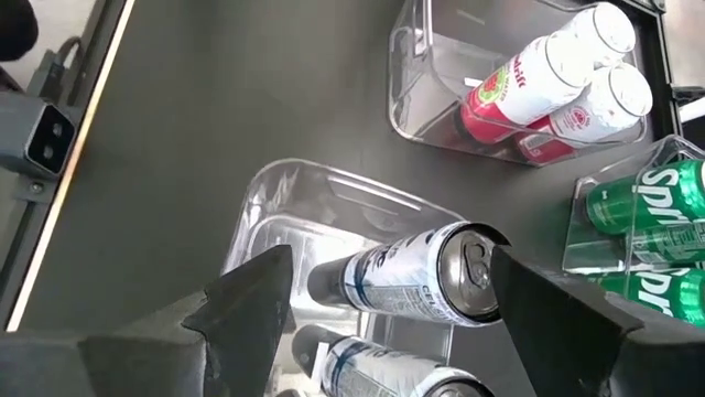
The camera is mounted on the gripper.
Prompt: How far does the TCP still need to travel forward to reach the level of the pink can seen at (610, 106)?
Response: 0.238 m

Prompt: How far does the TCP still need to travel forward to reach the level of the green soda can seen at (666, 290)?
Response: 0.175 m

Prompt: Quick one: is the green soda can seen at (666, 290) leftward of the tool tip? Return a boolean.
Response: false

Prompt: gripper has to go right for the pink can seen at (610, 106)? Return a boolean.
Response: true

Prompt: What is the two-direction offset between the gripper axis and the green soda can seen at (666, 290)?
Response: right by 0.270 m, down by 0.134 m

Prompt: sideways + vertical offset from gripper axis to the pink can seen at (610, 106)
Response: right by 0.223 m, up by 0.021 m

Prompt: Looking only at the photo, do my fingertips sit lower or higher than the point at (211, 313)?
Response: higher

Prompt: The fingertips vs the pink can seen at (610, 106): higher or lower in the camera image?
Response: lower

